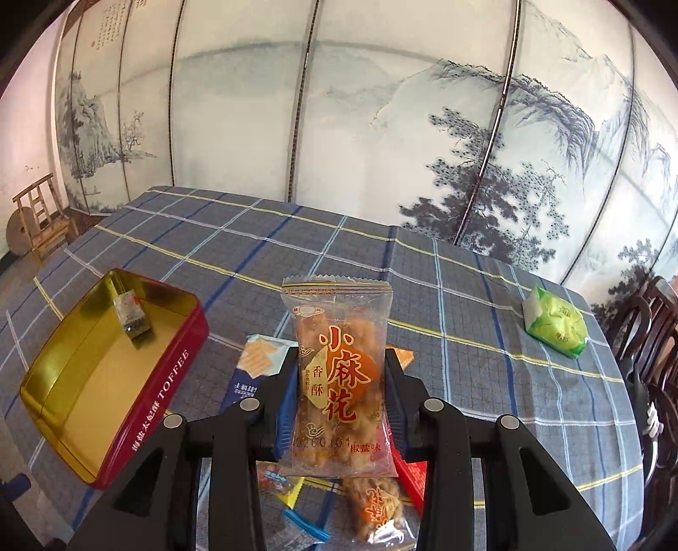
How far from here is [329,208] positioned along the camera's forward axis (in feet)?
2.40

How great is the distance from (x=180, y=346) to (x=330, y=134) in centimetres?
60.6

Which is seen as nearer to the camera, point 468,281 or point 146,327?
point 146,327

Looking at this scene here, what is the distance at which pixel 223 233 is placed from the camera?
44.7 cm

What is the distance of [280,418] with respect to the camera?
0.07m

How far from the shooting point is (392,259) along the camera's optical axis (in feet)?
1.48

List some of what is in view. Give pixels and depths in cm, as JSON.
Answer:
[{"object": "green bag", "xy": [555, 322], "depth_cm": 32.5}, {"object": "blue-and-white biscuit pack", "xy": [254, 373], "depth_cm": 23.9}, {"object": "red packet", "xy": [413, 475], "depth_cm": 17.2}, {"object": "table", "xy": [466, 322], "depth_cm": 36.4}]

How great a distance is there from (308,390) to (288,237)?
399 mm

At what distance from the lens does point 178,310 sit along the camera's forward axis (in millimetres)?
284

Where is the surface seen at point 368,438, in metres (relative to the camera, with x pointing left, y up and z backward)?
(-0.011, -0.062, -0.093)

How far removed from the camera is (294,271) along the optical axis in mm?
394

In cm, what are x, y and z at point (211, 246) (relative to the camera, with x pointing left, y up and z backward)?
(22.5, 7.3, -41.5)

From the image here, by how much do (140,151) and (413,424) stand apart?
127.3cm

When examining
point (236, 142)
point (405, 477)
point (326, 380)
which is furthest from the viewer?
point (236, 142)

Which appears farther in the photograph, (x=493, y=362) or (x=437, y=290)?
(x=437, y=290)

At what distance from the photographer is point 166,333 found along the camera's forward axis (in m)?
0.27

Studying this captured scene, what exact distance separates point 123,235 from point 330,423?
57.5 centimetres

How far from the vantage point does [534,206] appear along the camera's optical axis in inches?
22.24
